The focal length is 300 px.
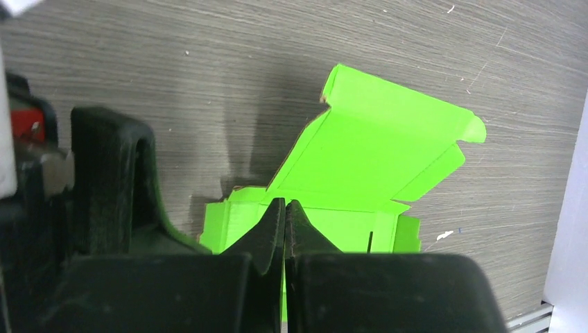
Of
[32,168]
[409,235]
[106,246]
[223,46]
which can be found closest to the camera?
[32,168]

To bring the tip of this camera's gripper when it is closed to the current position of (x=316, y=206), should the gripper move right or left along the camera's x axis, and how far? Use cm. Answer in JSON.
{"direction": "right", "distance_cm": 2.6}

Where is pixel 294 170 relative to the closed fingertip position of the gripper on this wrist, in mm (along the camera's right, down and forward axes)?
(6, -18, 69)

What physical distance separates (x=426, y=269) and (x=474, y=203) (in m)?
0.403

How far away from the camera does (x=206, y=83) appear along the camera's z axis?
0.686 feet

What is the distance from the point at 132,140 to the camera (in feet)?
0.248

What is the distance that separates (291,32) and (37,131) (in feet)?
0.643

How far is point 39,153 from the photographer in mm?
63

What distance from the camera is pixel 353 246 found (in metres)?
0.291

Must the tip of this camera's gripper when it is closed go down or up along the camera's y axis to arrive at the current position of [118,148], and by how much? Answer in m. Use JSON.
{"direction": "up", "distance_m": 0.023}

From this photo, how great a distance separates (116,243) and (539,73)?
50.7 centimetres

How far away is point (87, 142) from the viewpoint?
7.7 centimetres

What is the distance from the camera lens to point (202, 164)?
0.711ft

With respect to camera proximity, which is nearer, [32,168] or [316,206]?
[32,168]

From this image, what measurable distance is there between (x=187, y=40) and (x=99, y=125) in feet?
0.484

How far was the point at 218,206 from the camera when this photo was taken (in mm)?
218

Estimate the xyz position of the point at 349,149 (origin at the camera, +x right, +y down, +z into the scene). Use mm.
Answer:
(41, -15, 210)

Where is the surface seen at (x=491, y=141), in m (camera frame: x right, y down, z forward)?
(0.248, -0.035, 0.368)

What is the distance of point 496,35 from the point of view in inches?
13.39

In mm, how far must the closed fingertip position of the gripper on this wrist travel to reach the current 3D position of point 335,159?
81

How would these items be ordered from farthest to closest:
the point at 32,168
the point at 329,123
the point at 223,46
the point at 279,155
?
the point at 279,155 → the point at 223,46 → the point at 329,123 → the point at 32,168

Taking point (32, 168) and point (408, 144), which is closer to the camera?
point (32, 168)

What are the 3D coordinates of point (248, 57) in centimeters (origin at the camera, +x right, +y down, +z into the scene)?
(-3.1, -8.3, 21.9)

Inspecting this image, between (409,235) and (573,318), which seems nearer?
(409,235)

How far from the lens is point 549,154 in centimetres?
43.5

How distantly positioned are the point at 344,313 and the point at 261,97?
0.212 m

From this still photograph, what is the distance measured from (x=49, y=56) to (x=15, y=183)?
0.152 metres
